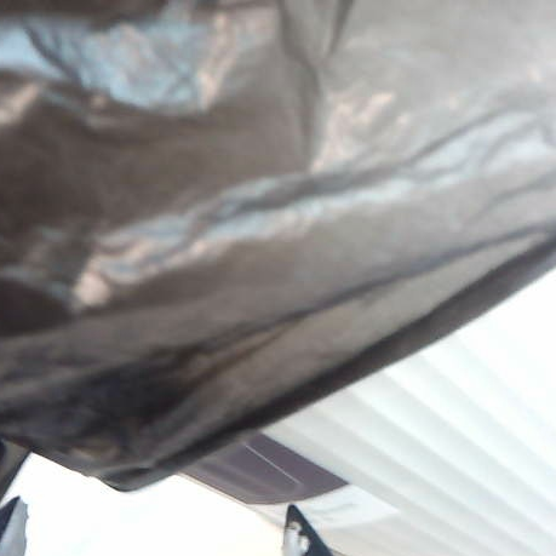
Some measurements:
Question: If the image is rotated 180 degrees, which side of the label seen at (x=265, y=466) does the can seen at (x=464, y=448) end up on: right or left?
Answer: Left.

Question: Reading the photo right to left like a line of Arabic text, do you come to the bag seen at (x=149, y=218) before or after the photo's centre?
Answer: After.

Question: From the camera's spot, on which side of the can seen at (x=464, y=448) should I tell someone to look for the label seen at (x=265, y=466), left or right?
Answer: Left.

